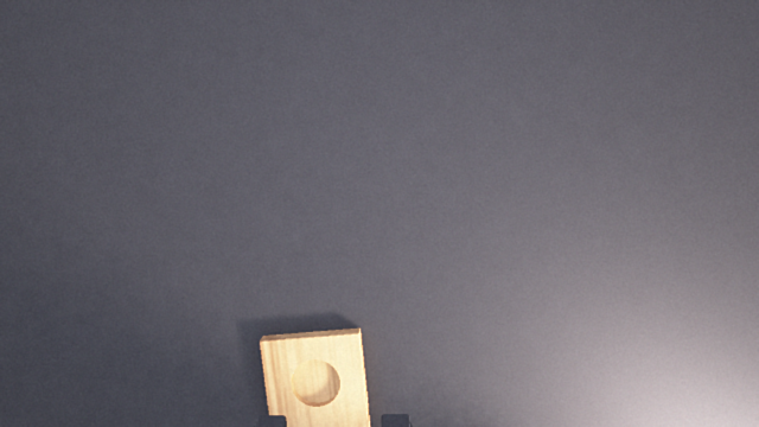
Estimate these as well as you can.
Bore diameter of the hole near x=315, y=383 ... 32 millimeters
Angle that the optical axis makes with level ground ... 83 deg
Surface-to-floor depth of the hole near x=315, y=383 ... 5 millimeters
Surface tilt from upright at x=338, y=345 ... 90 deg
